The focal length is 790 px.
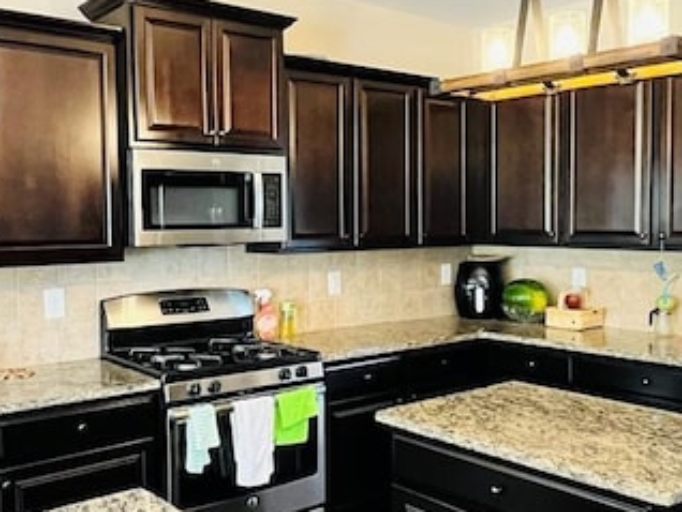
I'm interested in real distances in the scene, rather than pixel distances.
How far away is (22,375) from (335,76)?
2.03 meters

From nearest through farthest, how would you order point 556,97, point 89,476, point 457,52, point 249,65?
point 89,476 < point 249,65 < point 556,97 < point 457,52

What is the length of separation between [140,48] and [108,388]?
4.44ft

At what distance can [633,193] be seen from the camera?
395 cm

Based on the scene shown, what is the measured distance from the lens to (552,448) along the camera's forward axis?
2.06 metres

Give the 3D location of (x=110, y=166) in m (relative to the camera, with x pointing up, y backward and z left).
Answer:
(0.36, -3.21, 0.92)

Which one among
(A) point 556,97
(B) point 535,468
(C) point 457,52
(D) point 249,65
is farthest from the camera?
(C) point 457,52

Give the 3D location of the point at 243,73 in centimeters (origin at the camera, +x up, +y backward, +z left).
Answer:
(80, -351, 43)

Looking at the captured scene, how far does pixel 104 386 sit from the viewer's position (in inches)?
117

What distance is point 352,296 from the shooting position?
4517 millimetres

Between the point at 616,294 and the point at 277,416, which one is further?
the point at 616,294

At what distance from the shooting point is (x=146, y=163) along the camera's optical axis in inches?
128

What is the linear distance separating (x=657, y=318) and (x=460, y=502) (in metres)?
2.41

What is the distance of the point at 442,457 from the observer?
7.61 feet

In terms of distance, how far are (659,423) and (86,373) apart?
2158 millimetres

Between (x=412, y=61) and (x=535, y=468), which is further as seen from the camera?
(x=412, y=61)

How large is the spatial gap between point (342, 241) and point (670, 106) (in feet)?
5.68

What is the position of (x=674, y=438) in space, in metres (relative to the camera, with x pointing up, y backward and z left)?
(-0.50, -2.16, -0.92)

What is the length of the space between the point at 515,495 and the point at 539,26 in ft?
4.58

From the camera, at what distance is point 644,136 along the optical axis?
3.89 m

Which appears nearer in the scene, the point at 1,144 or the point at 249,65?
the point at 1,144

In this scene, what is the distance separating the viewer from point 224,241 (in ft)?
11.5

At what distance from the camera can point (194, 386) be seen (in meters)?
3.13
